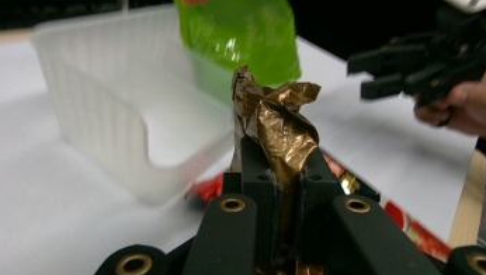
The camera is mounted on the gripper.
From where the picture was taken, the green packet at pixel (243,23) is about 314 millimetres away.
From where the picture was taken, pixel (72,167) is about 251 millimetres away.
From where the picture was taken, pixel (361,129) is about 412 millimetres away.
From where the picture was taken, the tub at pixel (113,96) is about 192 millimetres away.
